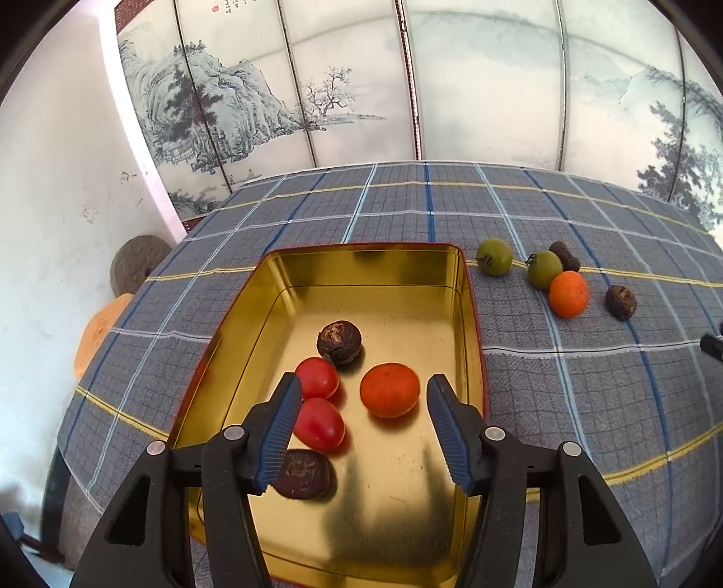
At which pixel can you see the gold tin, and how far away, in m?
(470, 290), 0.174 m

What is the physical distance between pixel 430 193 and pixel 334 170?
245mm

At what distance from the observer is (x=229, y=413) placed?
0.187m

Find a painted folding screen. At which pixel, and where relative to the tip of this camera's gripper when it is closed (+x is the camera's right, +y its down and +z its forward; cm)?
[407,91], offset (13.6, -68.5, 51.9)

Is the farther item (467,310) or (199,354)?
(199,354)

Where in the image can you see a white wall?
(54, 181)

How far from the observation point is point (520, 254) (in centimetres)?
26.6

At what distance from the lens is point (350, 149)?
0.922 m

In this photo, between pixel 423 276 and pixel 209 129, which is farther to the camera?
pixel 209 129

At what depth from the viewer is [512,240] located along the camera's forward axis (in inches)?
11.22

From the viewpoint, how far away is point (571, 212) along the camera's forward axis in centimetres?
31.9

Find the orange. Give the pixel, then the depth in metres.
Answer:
(390, 390), 0.156 metres

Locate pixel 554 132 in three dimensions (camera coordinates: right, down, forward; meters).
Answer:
(0.610, -0.552, 0.593)

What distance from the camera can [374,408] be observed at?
0.156m

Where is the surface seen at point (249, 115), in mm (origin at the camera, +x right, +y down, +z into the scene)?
(-489, -820, 918)

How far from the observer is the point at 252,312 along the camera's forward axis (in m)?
0.225

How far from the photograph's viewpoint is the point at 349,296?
0.257 meters

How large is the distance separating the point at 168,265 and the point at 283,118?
2.929 feet

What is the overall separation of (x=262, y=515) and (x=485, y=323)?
0.221 m

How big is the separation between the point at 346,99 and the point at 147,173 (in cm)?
126.5

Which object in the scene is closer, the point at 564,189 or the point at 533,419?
the point at 533,419
